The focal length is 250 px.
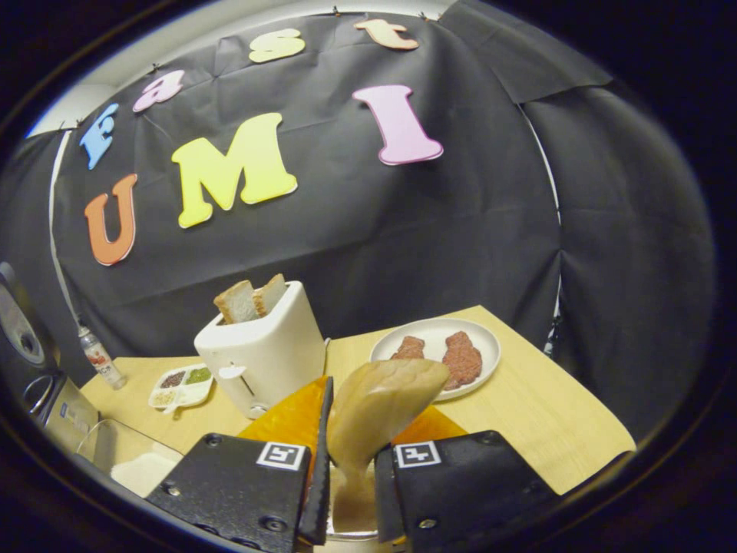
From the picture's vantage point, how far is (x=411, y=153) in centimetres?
53.3

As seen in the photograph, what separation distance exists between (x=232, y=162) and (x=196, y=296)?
0.427 metres

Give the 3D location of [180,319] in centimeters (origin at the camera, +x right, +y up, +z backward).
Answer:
(-53.9, -14.1, -55.2)

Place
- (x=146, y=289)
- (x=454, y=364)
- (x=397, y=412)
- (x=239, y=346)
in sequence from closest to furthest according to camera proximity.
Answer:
(x=397, y=412) < (x=239, y=346) < (x=454, y=364) < (x=146, y=289)

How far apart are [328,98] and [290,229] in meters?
0.440

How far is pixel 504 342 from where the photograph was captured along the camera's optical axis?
0.358 metres

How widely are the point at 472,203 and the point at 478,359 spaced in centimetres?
44.4

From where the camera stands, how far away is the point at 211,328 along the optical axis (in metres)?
0.257

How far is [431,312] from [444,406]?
0.381 m

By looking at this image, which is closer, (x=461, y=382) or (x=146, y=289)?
(x=461, y=382)

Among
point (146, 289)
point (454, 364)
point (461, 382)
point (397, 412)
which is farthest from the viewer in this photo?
point (146, 289)

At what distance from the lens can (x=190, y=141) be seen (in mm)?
481

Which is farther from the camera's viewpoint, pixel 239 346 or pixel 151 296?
pixel 151 296

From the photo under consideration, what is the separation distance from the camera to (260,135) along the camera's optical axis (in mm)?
514

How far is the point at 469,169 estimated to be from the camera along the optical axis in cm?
55.4

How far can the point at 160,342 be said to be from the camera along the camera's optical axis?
0.545 metres

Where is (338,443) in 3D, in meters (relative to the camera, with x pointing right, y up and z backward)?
(-0.009, -0.069, -0.070)

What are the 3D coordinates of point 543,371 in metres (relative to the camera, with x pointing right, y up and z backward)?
(0.254, -0.148, -0.261)

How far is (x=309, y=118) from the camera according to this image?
0.515 metres

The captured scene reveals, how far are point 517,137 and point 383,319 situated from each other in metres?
0.737

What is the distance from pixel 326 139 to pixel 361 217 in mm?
253

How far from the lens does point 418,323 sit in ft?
1.451

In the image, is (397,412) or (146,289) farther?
(146,289)
